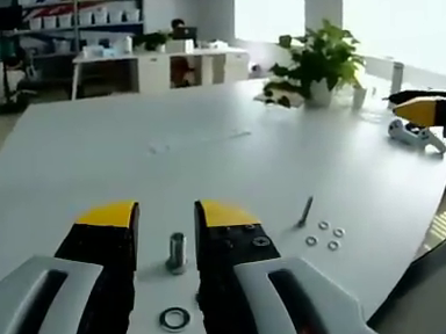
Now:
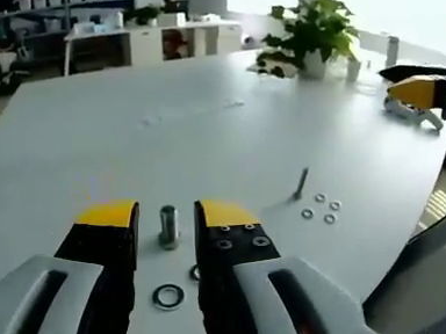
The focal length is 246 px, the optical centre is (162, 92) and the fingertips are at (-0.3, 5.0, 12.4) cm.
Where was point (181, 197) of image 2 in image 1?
[188, 224]
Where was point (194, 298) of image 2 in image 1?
[200, 320]
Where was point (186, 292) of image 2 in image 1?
[192, 315]
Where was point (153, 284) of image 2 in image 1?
[161, 307]
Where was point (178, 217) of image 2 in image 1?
[185, 243]
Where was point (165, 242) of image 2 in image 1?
[173, 267]
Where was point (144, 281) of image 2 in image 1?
[151, 302]
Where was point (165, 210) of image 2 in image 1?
[174, 237]
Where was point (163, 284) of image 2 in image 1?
[170, 307]
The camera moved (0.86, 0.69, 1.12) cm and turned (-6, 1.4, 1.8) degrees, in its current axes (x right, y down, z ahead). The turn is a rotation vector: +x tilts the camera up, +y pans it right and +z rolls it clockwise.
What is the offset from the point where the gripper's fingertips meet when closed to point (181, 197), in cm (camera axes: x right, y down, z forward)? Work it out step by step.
Same point in image 1: (188, 224)
Lens distortion: too large to triangulate
Depth: about 36.0 cm
Right of the camera: about 3.0 cm
Down from the camera: about 16.5 cm
Offset = (right, down, depth) - fingertips = (3.0, 16.5, 36.0) - (-0.3, 5.0, 12.4) = (3.3, 11.5, 23.6) cm
If I closed now, would that point be between the fingertips? no
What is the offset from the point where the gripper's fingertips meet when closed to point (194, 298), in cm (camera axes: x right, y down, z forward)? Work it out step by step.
Same point in image 1: (200, 320)
Lens distortion: too large to triangulate
Depth: about 19.6 cm
Right of the camera: about 3.5 cm
Down from the camera: about 22.5 cm
Offset = (right, down, depth) - fingertips = (3.5, 22.5, 19.6) - (-0.3, 5.0, 12.4) = (3.8, 17.5, 7.2) cm
If I closed now, would that point be between the fingertips? no
